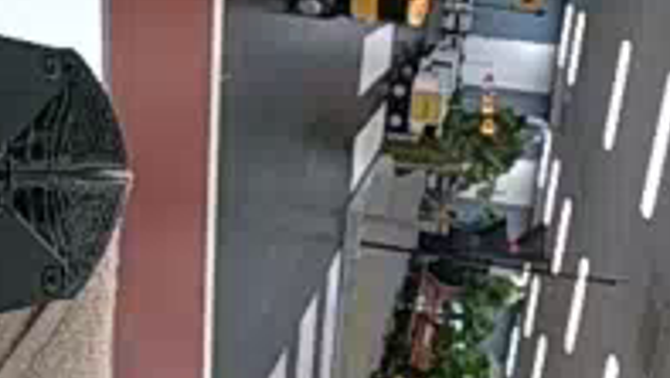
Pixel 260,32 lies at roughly three hundred seventy centimetres from the camera.
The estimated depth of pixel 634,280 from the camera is six hundred fifty-five centimetres.
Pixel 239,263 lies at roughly three hundred eighty-eight centimetres from the camera.
